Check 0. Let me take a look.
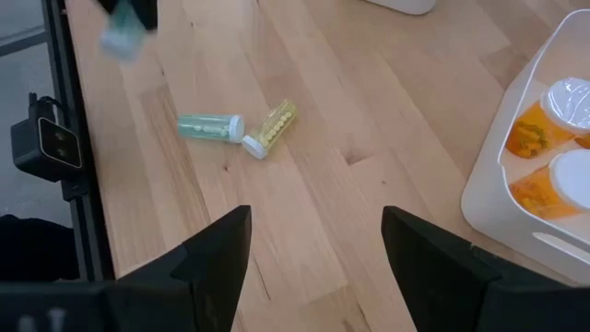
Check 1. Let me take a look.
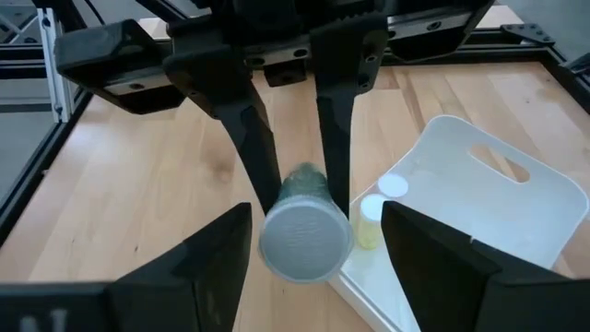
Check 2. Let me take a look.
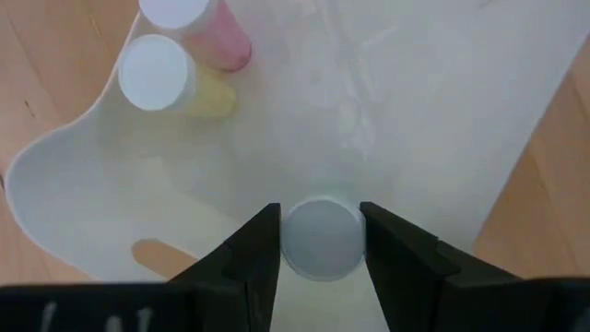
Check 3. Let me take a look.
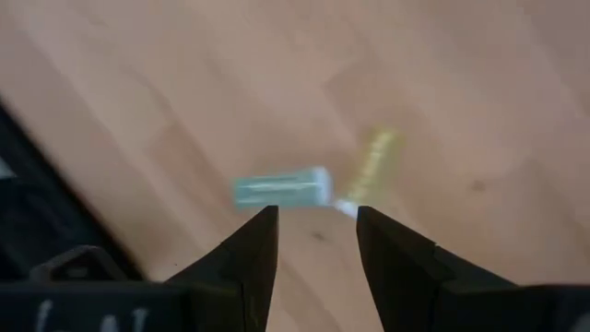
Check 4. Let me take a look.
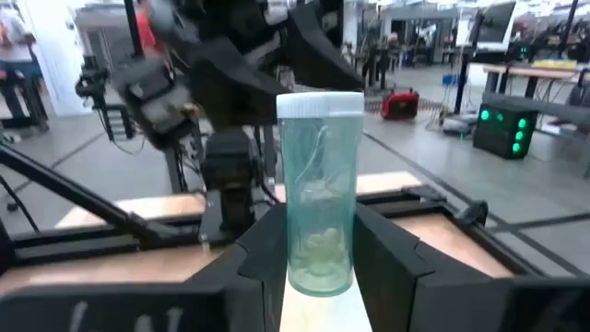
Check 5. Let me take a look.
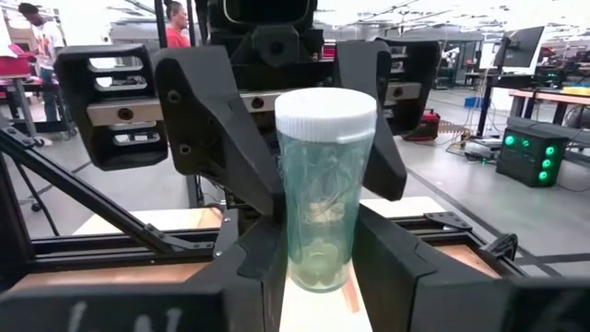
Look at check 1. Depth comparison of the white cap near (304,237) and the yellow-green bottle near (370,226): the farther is the yellow-green bottle.
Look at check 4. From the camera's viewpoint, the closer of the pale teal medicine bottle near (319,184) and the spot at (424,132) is the pale teal medicine bottle near (319,184).
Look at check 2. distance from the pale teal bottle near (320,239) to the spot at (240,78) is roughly 10.7 centimeters
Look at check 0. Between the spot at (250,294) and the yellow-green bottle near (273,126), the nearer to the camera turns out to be the spot at (250,294).
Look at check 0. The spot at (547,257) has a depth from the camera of 23.1 centimeters.
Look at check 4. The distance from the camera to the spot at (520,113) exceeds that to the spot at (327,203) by 285.4 centimeters.
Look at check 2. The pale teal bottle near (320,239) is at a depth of 9.2 centimeters.
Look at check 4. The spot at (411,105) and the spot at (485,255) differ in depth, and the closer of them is the spot at (485,255).
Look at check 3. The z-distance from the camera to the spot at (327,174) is 21.7 centimeters.
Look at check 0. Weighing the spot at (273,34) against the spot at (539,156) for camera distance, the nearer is the spot at (539,156).
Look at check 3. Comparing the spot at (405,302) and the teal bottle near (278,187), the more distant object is the teal bottle near (278,187).
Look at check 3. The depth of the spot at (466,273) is 6.1 centimeters.
